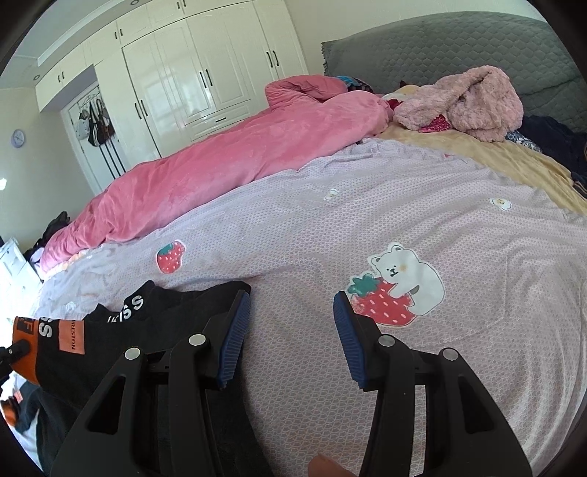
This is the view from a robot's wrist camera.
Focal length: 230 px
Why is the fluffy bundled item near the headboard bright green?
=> It isn't green; the fluffy bundled item is pink.
In three-dimensional space, how far apart are pixel x=281, y=289 and the sweater at x=147, y=341?
=> 6.6in
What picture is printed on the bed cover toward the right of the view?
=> A white bear with a strawberry
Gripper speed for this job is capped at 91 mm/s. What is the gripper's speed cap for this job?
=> The gripper's speed is capped at 91 mm/s.
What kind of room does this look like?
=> A bedroom
